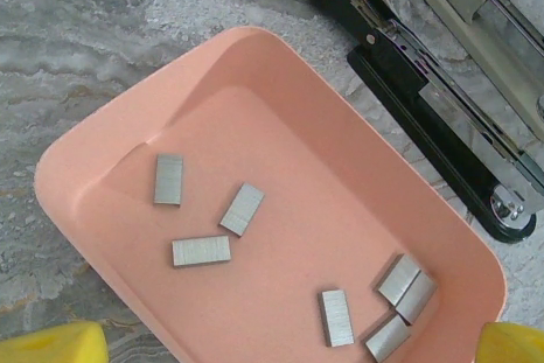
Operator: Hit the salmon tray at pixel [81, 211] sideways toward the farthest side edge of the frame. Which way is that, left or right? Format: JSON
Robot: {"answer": "right"}
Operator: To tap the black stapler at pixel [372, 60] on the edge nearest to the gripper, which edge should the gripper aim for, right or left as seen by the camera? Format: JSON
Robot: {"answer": "left"}
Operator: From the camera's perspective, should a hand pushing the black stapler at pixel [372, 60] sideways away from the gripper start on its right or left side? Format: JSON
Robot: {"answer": "left"}
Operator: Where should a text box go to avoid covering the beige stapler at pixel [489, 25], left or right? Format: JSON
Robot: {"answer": "left"}
